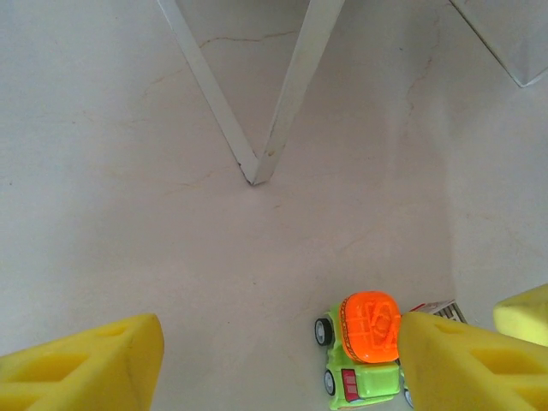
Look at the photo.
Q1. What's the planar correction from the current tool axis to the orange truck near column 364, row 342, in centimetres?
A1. Move the gripper 4 centimetres right and 4 centimetres down.

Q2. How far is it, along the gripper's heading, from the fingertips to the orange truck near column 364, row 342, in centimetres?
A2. That'd be 3 centimetres.

